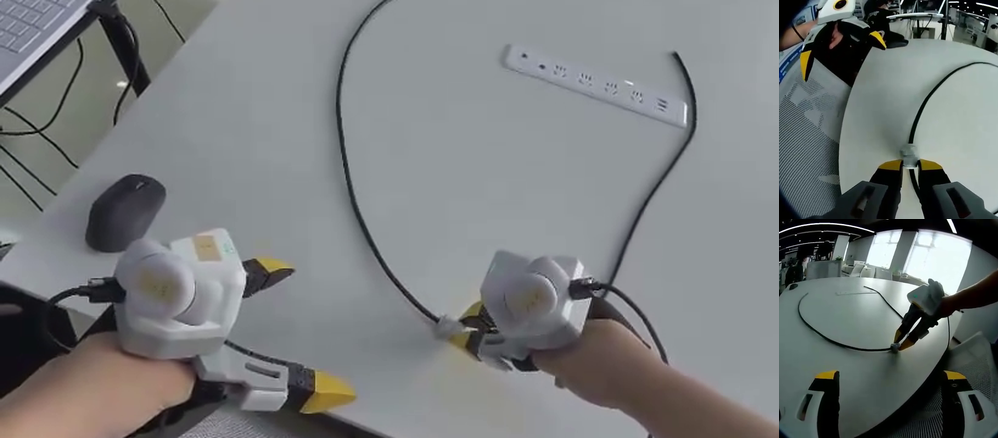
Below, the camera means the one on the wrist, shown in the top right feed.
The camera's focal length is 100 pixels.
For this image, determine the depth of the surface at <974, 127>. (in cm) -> Roughly 11.3 centimeters.
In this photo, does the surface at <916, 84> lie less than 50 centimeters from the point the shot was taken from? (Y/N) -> Y.
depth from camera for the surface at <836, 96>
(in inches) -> Roughly 9.2 inches.
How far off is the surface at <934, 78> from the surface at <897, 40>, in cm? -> Roughly 25.3 centimeters.
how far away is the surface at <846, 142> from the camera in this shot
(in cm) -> Roughly 15.3 centimeters.
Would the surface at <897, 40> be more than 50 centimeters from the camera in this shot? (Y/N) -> N.
